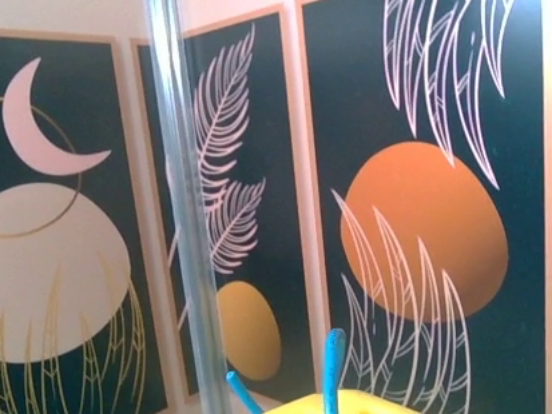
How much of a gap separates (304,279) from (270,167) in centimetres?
17.5

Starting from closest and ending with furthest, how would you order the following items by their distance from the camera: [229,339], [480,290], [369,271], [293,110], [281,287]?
[480,290]
[369,271]
[293,110]
[281,287]
[229,339]

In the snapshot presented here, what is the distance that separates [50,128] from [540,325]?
0.692 meters

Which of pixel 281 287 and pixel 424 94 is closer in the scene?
pixel 424 94

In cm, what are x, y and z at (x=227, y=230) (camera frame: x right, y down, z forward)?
(-7.9, 4.0, 89.5)

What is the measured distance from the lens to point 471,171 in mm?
575

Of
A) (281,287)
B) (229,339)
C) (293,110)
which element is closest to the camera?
(293,110)

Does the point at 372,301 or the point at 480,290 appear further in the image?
the point at 372,301

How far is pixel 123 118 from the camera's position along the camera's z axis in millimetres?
857

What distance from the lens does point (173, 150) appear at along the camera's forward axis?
0.906 metres

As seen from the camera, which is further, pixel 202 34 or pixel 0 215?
pixel 202 34

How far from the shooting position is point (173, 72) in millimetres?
886

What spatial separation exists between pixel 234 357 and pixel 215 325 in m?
0.067

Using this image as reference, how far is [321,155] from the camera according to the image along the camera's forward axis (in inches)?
28.49

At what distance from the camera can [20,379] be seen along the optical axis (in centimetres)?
75.7

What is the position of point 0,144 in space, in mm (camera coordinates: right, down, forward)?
(-363, -82, 734)

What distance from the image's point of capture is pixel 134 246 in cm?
87.6

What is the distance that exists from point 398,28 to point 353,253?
292 millimetres

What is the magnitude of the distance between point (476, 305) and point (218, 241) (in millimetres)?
464

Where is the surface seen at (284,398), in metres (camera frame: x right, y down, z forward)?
(0.014, 0.321, 0.873)

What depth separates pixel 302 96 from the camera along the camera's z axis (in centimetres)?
73.0

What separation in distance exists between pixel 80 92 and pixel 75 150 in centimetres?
8.5

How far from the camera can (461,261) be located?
1.973 feet
